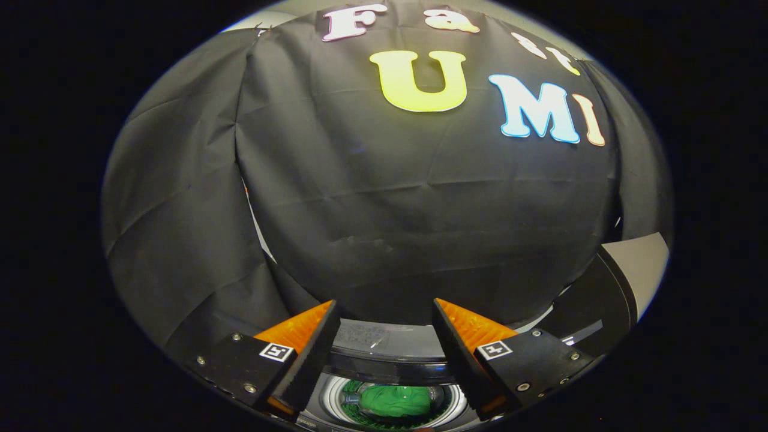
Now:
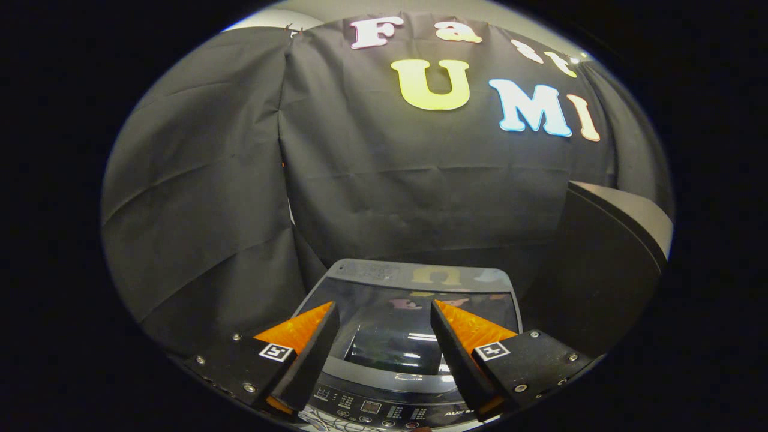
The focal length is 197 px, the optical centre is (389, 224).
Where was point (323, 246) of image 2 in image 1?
[303, 276]
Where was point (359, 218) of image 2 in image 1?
[339, 246]
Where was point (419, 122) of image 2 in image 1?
[404, 128]
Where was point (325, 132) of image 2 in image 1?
[290, 147]
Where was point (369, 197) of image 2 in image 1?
[348, 222]
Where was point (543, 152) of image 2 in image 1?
[548, 161]
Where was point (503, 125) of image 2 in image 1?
[505, 129]
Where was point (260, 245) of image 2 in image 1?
[237, 284]
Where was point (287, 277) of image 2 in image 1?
[271, 312]
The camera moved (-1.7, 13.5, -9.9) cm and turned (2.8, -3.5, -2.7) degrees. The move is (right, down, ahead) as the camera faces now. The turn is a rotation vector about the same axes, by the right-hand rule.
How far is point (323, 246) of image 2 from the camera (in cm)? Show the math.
In image 1: (303, 276)
Lens distortion: too large to triangulate
Estimated depth ~ 76.4 cm
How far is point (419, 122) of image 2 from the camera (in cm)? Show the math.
In image 1: (404, 128)
Lens distortion: too large to triangulate
Estimated depth ~ 64.6 cm
